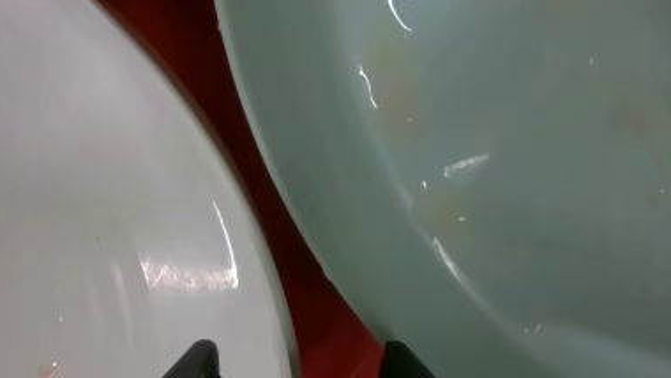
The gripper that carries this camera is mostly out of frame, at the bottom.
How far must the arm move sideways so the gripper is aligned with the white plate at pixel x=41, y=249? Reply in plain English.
The left-right offset of the white plate at pixel x=41, y=249 with respect to the end effector is 4.9 centimeters to the left.
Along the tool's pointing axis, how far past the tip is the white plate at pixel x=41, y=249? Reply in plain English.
Projected onto the approach axis, the distance from the fingertips to the white plate at pixel x=41, y=249 comes to 2.0 centimeters.
